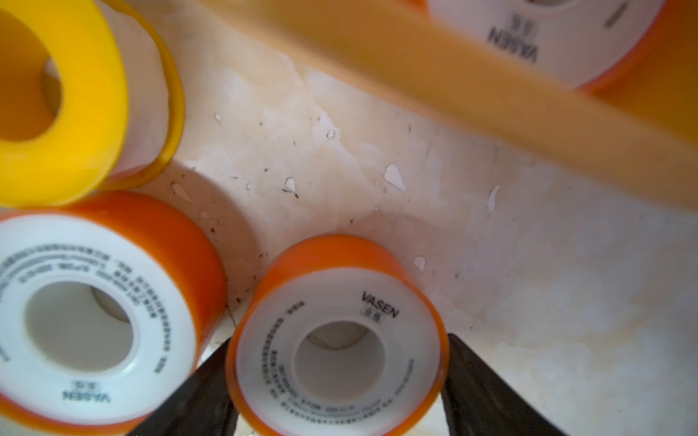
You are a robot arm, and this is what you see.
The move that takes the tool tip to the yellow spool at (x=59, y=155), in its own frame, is 3 in to the left, 3 in up and 0 in back.
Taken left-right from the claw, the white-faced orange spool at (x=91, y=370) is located 3 in to the left.
